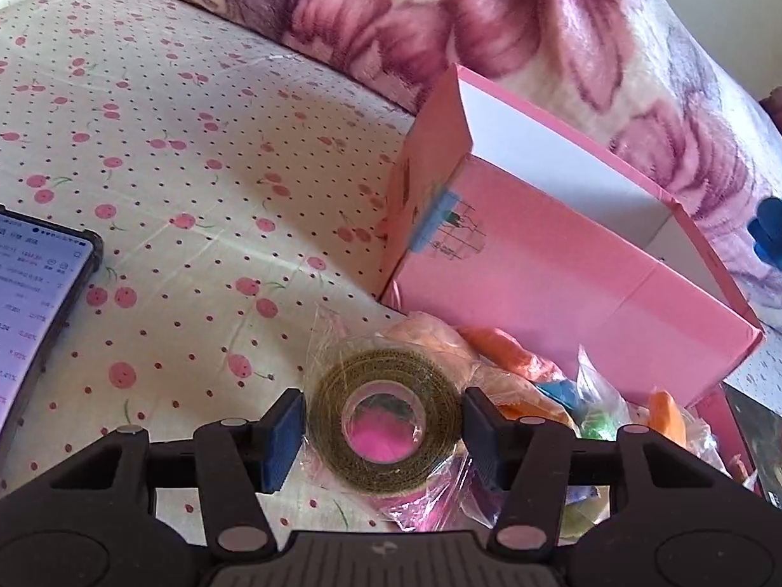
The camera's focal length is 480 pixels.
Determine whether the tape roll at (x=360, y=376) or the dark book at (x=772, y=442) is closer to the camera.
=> the tape roll
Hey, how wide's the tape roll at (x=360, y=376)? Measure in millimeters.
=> 44 mm
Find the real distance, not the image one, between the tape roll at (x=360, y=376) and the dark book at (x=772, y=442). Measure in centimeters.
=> 42.4 cm
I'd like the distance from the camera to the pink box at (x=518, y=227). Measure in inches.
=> 9.3 in
